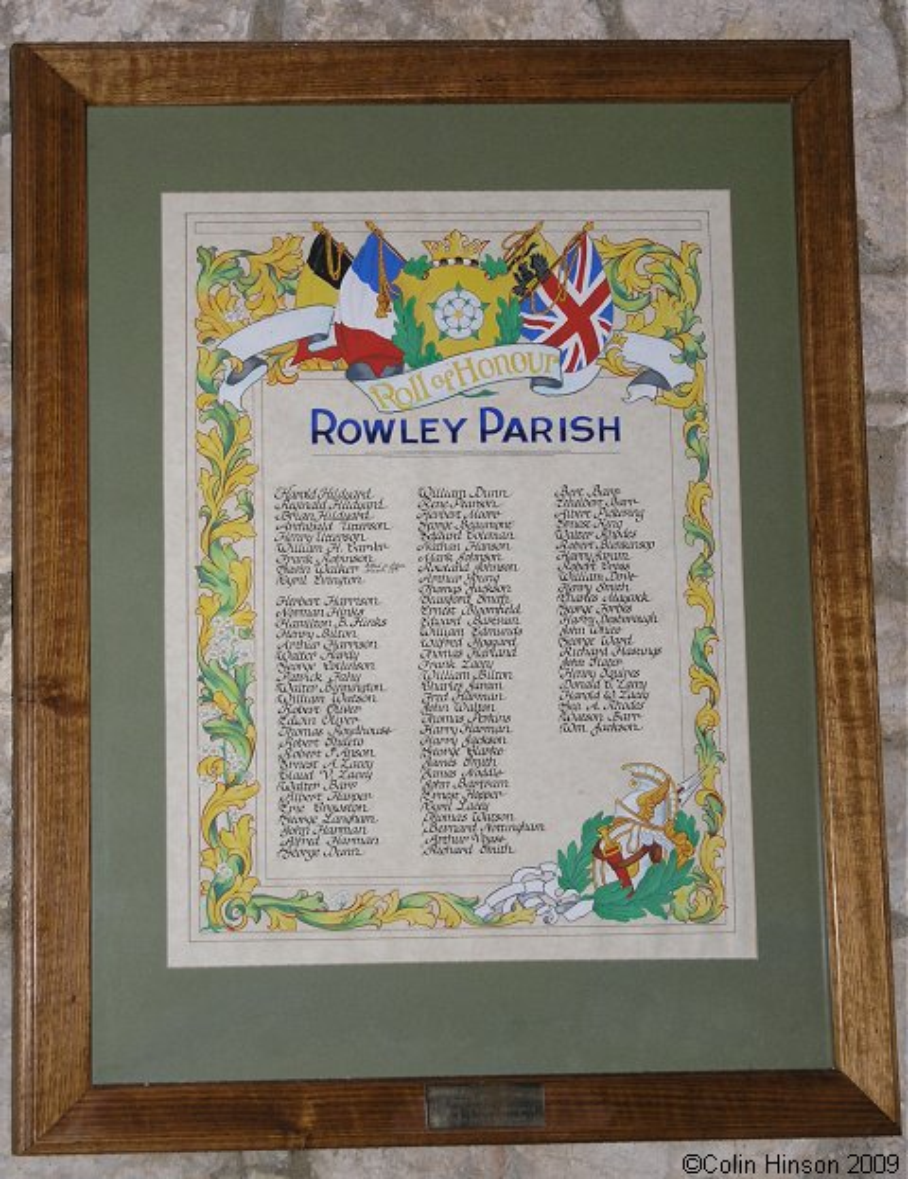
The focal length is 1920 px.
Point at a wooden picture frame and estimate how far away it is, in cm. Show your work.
Position in the image: (65, 610)
Opposite edges: (398, 50), (443, 1140)
Span in pixels = √((443 − 398)² + (1140 − 50)²) = 1091 px
True span ≈ 80.4 cm
Distance = focal length × true span / span in pixels = 1920 × 80.4 / 1091 = 141.5 cm
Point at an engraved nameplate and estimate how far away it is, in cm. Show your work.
Position in the image: (485, 1106)
Opposite edges: (426, 1108), (543, 1104)
Span in pixels = √((543 − 426)² + (1108 − 1104)²) = 117 px
True span ≈ 8.5 cm
Distance = focal length × true span / span in pixels = 1920 × 8.5 / 117 = 139.5 cm
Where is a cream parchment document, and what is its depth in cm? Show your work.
Position in the image: (453, 578)
Opposite edges: (441, 197), (464, 958)
Span in pixels = √((464 − 441)² + (958 − 197)²) = 761 px
True span ≈ 56.4 cm
Distance = focal length × true span / span in pixels = 1920 × 56.4 / 761 = 142.3 cm
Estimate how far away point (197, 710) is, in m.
1.406
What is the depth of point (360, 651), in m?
1.414
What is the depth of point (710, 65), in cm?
146.1
